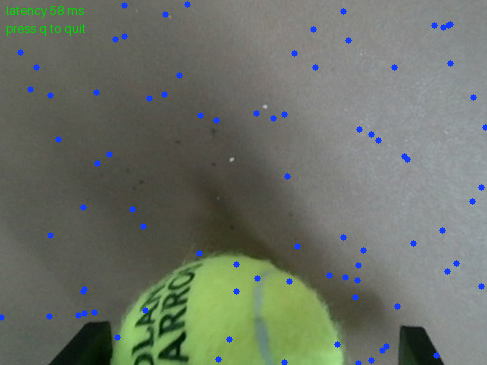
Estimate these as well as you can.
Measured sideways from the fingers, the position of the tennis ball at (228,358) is 0.4 cm to the left.
